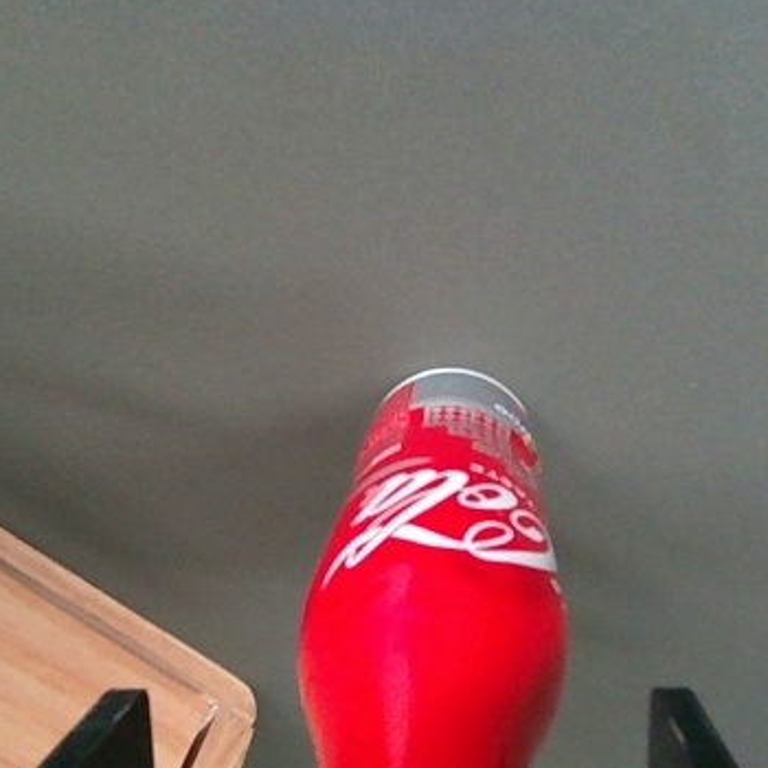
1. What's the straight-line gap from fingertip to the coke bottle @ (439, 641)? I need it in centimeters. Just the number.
2.5
